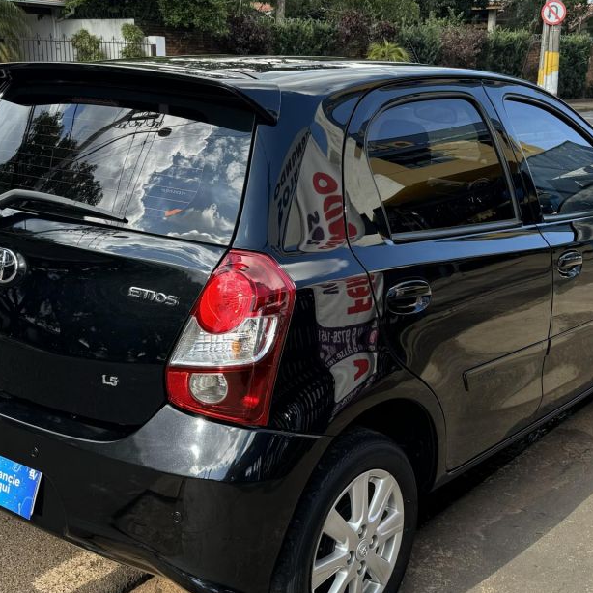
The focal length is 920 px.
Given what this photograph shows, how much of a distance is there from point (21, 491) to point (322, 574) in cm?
85

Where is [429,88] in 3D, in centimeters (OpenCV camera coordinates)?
(44, -69, 302)

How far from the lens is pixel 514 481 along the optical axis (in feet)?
12.5

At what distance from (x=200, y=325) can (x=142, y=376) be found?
21 cm

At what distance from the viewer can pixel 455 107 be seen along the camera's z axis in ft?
10.3

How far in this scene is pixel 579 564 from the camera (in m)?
3.16

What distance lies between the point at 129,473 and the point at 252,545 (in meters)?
0.36

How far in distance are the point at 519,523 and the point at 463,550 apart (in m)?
0.32

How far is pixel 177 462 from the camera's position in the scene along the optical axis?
2.27 metres

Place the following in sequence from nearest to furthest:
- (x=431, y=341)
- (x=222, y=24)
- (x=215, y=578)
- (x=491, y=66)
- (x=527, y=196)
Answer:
(x=215, y=578) → (x=431, y=341) → (x=527, y=196) → (x=222, y=24) → (x=491, y=66)

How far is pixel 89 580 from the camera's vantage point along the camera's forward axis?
300 centimetres

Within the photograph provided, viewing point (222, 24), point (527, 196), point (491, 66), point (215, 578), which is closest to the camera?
point (215, 578)

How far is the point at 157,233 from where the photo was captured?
7.94 ft

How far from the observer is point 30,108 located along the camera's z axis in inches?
113

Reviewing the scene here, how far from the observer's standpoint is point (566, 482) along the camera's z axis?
12.4ft

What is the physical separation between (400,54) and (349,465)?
26.1 m

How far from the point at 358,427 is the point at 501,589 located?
89 centimetres

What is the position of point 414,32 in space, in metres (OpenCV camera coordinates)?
(4.04, -9.01, 30.96)

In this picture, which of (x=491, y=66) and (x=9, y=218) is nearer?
(x=9, y=218)

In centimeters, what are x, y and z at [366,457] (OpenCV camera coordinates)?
(19, 44, 252)

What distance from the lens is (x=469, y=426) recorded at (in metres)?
3.02

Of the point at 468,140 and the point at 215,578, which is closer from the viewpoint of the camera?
the point at 215,578
